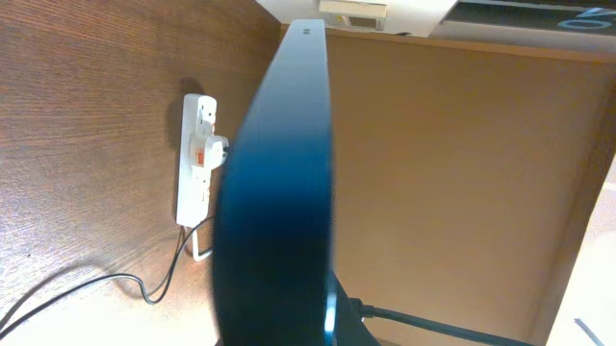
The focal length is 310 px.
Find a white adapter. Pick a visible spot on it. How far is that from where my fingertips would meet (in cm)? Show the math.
Where the fingertips would meet: at (305, 284), depth: about 9.5 cm
White adapter: at (202, 145), depth: about 44.4 cm
Forward = object depth - fingertip depth = 44.4 - 9.5 = 34.9 cm
Right of the fingertips: about -15.0 cm
Down from the fingertips: about -7.4 cm
Distance = sqrt(forward^2 + right^2 + down^2) = sqrt(34.9^2 + (-15.0)^2 + (-7.4)^2) = 38.7 cm
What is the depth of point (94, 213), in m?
0.334
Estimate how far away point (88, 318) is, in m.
0.351
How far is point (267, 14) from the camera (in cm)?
69.7
